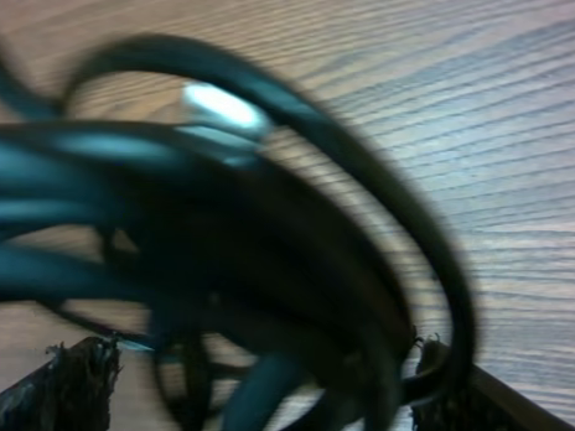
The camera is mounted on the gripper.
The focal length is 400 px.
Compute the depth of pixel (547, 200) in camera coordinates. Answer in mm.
Approximately 228 mm.
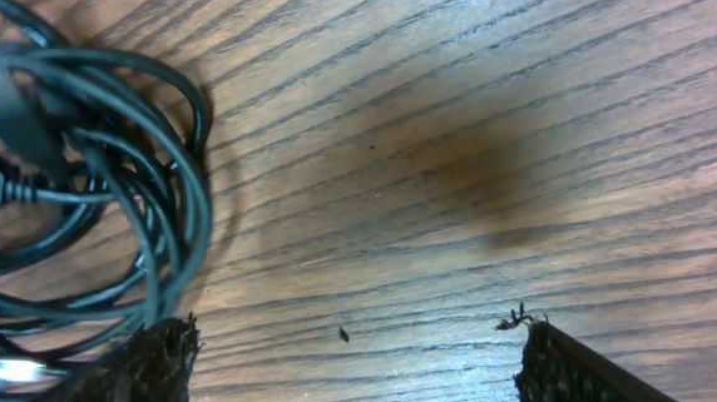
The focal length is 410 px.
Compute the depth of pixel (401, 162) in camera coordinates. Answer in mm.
Approximately 122 mm.
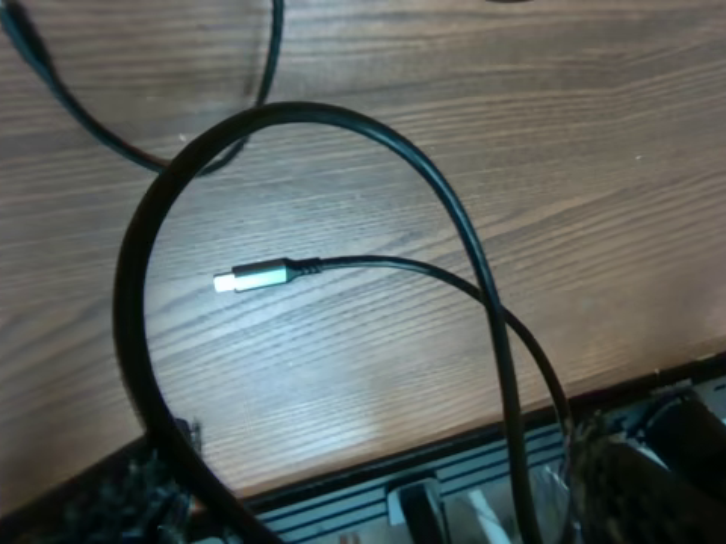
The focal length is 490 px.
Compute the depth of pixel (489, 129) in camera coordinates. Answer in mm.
Approximately 287 mm.
